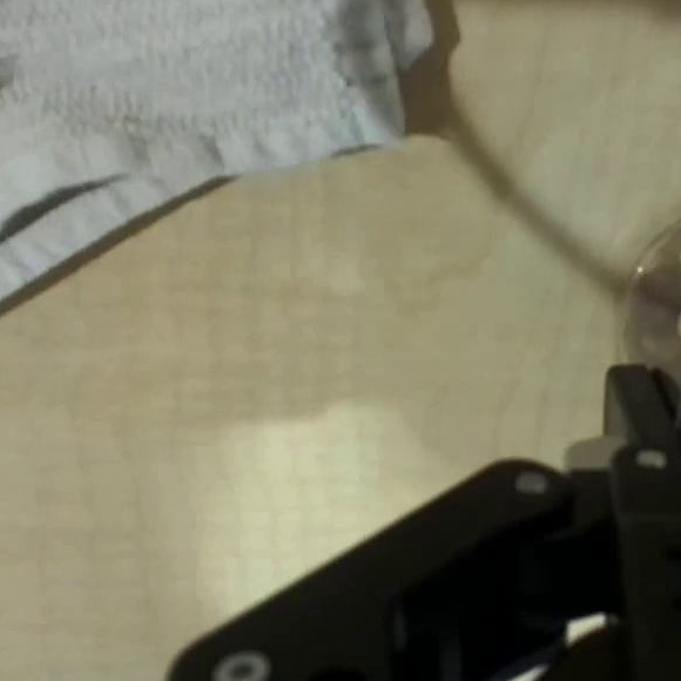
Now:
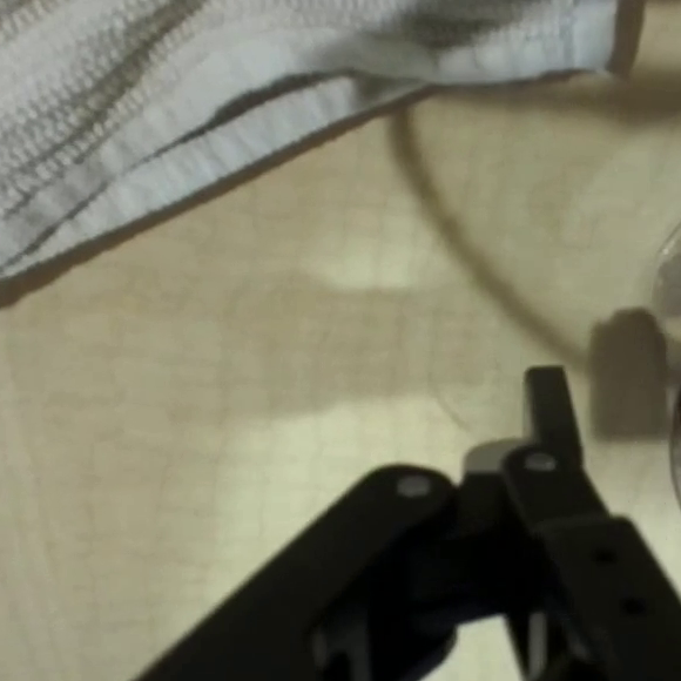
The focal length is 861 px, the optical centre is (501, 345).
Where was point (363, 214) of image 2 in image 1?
[192, 295]
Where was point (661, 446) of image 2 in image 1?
hidden
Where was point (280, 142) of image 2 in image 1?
[81, 243]
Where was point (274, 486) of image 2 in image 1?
[152, 555]
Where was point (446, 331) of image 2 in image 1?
[298, 398]
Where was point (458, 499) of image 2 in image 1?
on the gripper
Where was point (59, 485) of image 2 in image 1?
out of view
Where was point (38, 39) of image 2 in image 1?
out of view
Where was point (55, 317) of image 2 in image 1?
out of view
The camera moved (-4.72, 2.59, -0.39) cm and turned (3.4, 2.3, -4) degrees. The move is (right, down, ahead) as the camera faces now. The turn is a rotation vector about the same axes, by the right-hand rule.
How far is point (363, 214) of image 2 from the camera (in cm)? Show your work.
In image 1: (192, 295)
Lens distortion: small
Without the rotation = (192, 295) rotated by (-3.4, -2.3, 4) degrees = (156, 323)
Shift in x = 156 - 363 = -207 px
Pixels from centre = 156 - 501 = -345 px
Depth = (focal length * move right - pixels from centre * move ahead) / shift = (861 * (-4.72) - (-345) * (-0.39)) / (-207) = (-4063.92 - 134.55) / (-207) = -4198.47 / (-207) = 20.3 cm
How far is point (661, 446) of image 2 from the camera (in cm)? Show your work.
In image 1: hidden, so can't triangulate
Depth by eye ≈ 24.3 cm
